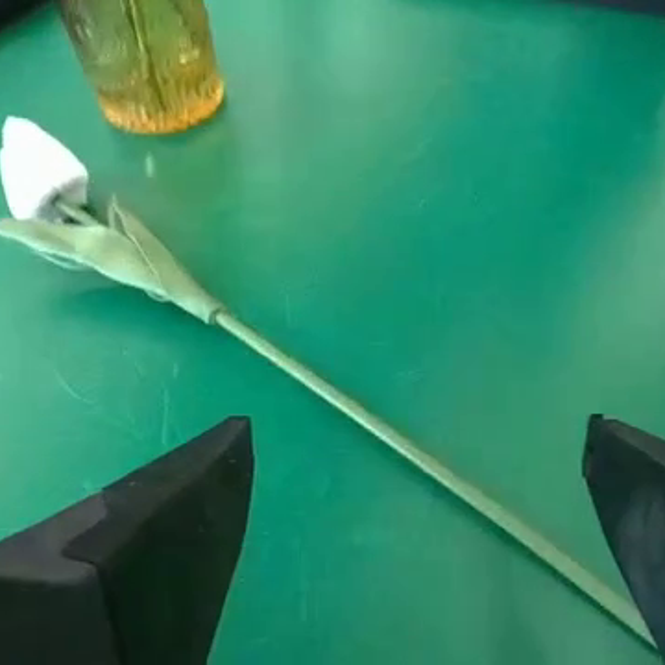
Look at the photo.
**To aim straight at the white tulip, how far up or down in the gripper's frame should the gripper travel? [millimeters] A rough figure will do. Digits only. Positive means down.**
-39

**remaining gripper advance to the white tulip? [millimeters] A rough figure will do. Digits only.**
143

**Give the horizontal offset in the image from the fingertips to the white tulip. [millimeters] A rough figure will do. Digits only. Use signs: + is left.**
138

